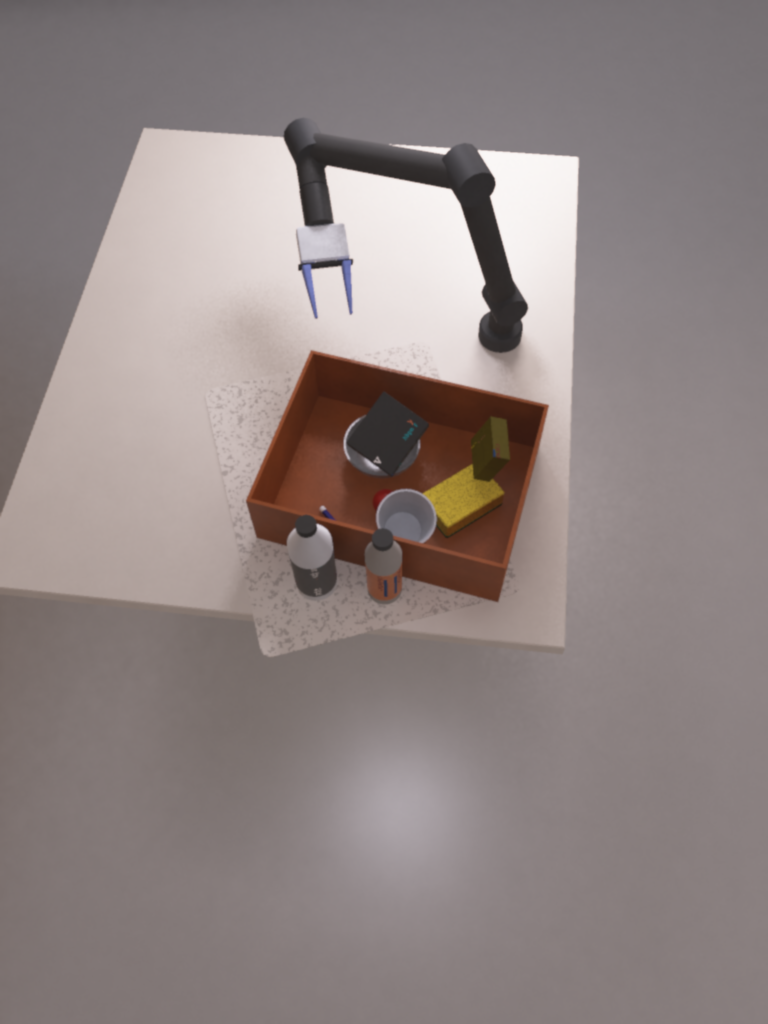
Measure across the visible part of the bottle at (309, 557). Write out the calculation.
Actual size ≈ 6.2 cm
Edge pixels: (290, 561), (333, 554)
Apparent size = sqrt((333 - 290)^2 + (561 - 554)^2) = 44 px
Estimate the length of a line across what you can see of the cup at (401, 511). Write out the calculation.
Actual size ≈ 9.0 cm
Edge pixels: (379, 506), (435, 521)
Apparent size = sqrt((435 - 379)^2 + (521 - 506)^2) = 58 px
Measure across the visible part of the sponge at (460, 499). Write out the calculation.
Actual size ≈ 11.2 cm
Edge pixels: (436, 515), (493, 480)
Apparent size = sqrt((493 - 436)^2 + (515 - 480)^2) = 67 px
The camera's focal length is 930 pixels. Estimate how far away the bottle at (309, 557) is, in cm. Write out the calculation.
Depth = focal length * actual size / apparent size = 930 * 6.2 / 44 = 131.0 cm
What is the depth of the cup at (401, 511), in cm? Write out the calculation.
Depth = focal length * actual size / apparent size = 930 * 9.0 / 58 = 144.3 cm
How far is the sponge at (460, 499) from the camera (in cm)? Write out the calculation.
Depth = focal length * actual size / apparent size = 930 * 11.2 / 67 = 155.5 cm
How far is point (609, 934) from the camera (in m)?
1.925
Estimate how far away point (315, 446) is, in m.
1.578
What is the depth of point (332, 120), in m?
3.187
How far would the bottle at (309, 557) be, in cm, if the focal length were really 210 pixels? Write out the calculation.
Depth = focal length * actual size / apparent size = 210 * 6.2 / 44 = 29.6 cm
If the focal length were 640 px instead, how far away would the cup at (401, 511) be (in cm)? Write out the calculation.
Depth = focal length * actual size / apparent size = 640 * 9.0 / 58 = 99.3 cm
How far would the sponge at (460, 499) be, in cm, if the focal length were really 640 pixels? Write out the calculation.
Depth = focal length * actual size / apparent size = 640 * 11.2 / 67 = 107.0 cm
